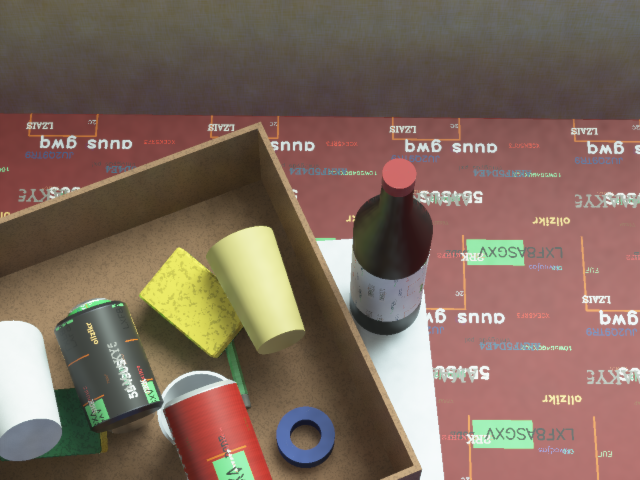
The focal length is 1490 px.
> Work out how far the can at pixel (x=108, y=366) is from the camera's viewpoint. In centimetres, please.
140 cm.
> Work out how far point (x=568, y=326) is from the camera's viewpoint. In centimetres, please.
158 cm.
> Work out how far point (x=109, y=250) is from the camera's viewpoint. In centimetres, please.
161 cm.
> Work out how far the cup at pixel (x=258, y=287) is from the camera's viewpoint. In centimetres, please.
147 cm.
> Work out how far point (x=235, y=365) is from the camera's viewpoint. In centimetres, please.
155 cm.
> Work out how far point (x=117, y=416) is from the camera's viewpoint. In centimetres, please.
139 cm.
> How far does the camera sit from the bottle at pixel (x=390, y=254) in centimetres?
140 cm.
